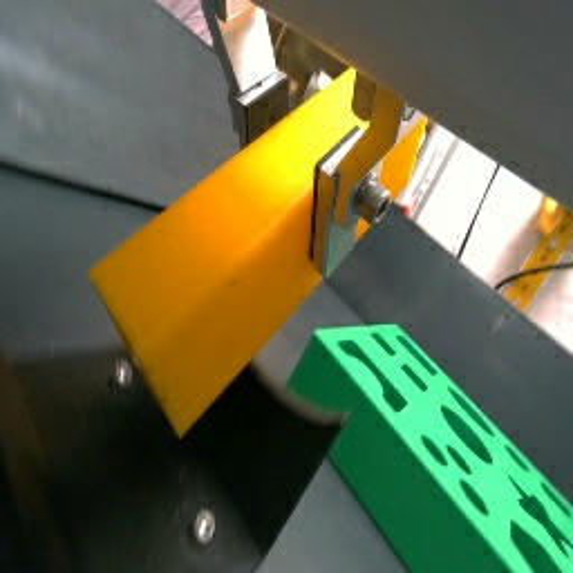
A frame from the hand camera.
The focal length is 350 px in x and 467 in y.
<question>What is the depth value of the spot at <350, 493>?
A) 47.9 centimetres
B) 25.1 centimetres</question>
<answer>B) 25.1 centimetres</answer>
<question>Which is closer to the camera if you compare the spot at <289, 200> and the spot at <155, 352>?
A) the spot at <289, 200>
B) the spot at <155, 352></question>
<answer>B) the spot at <155, 352></answer>
<question>Estimate the real-world distance between the spot at <215, 262> and the spot at <144, 459>.
A) 18.7 centimetres
B) 10.2 centimetres</question>
<answer>B) 10.2 centimetres</answer>
<question>I need to know if the spot at <215, 262> is closer than 20 centimetres to the camera.
A) No
B) Yes</question>
<answer>B) Yes</answer>
<question>Along the viewing direction, how far away is the spot at <251, 215>?
A) 33.2 centimetres
B) 19.1 centimetres
C) 11.0 centimetres
D) 6.3 centimetres</question>
<answer>C) 11.0 centimetres</answer>
<question>Ranking the spot at <377, 339> and the spot at <144, 459> by distance from the camera, which comes out farther?
A) the spot at <377, 339>
B) the spot at <144, 459></question>
<answer>A) the spot at <377, 339></answer>
<question>How far do you reckon the spot at <350, 493> is from the spot at <251, 215>?
A) 20.0 centimetres
B) 12.1 centimetres
C) 7.4 centimetres
D) 32.9 centimetres</question>
<answer>A) 20.0 centimetres</answer>
